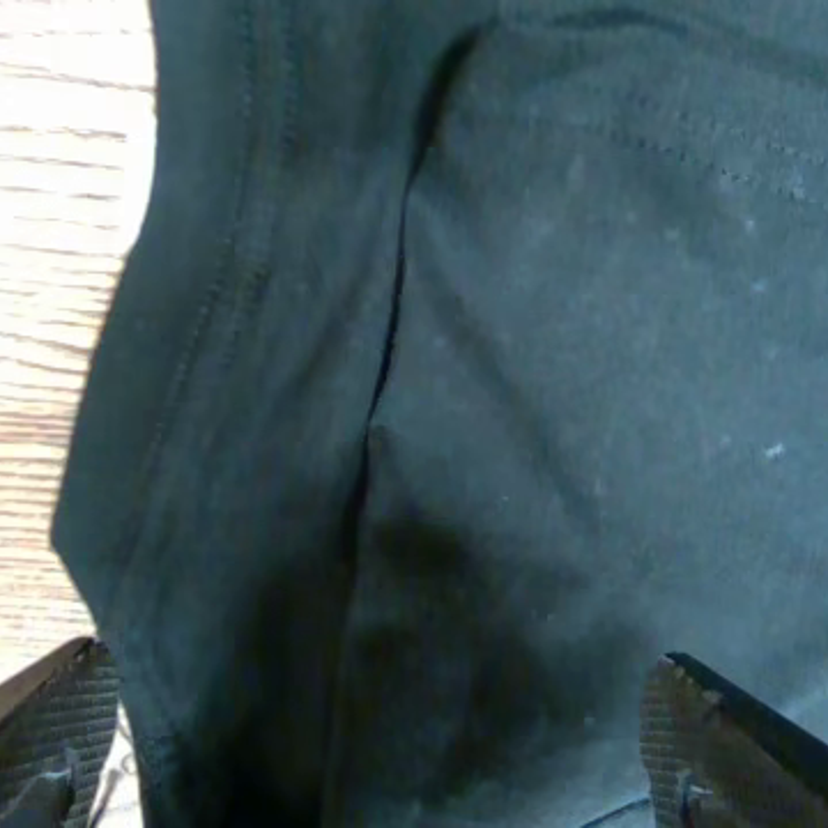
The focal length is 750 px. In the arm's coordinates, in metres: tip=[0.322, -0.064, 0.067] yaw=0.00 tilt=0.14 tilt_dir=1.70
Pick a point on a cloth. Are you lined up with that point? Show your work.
Cloth: pixel (603, 369)
Going straight down, the gripper lands at: (387, 459)
Offset right in the picture ≈ 0.046 m
Offset up in the picture ≈ 0.022 m
Picture right, in the arm's axes = (cos(yaw), sin(yaw)) = (cos(0.00), sin(0.00)) = (1.000, 0.000)
Picture up, in the arm's axes = (-sin(yaw), cos(yaw)) = (0.000, 1.000)
Move = offset right × picture right + offset up × picture up = 0.046 × (1.000, 0.000) + 0.022 × (0.000, 1.000) = (0.046, 0.022) m
New position = tip + move = (0.322, -0.064) + (0.046, 0.022) = (0.368, -0.042) m
Distance to move = √(0.046² + 0.022²) = 0.051 m
Lined up (within 0.02 m)? 0.051 ≥ 0.02, so no
